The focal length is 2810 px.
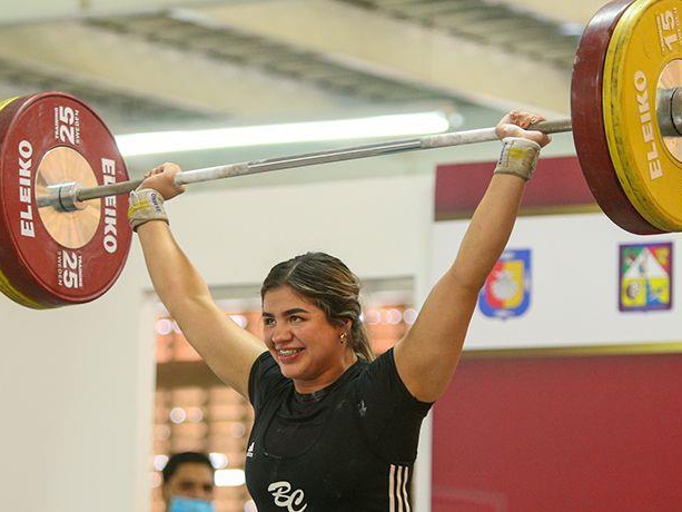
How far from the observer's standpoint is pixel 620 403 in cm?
891

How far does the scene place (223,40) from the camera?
1660 centimetres

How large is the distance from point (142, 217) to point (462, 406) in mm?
3077

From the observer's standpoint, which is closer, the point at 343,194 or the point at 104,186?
the point at 104,186

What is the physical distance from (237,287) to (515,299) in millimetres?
1384

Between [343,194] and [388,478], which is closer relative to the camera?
[388,478]

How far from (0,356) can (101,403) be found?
0.49 m

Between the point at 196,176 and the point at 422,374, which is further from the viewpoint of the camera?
the point at 196,176

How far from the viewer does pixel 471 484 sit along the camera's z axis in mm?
9164

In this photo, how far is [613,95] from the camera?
5.17 meters

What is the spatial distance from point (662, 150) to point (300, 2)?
9.21 m

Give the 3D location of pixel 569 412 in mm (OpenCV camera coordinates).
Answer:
(731, 501, 9016)

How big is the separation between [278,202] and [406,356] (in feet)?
16.6

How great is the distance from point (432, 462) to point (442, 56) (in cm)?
693

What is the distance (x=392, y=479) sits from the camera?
5.14m

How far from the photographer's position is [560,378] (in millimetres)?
9065

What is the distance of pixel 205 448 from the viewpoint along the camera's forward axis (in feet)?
51.7

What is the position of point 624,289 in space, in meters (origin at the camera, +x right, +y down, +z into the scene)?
(0.91, 0.11, 8.98)

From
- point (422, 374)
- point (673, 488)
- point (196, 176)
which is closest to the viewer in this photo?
point (422, 374)

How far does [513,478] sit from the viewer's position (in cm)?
907

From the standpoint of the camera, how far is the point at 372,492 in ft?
16.8

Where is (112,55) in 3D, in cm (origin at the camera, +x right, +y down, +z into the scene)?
(-134, -118, 1652)

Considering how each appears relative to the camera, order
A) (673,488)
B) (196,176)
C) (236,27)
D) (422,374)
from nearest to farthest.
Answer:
(422,374), (196,176), (673,488), (236,27)
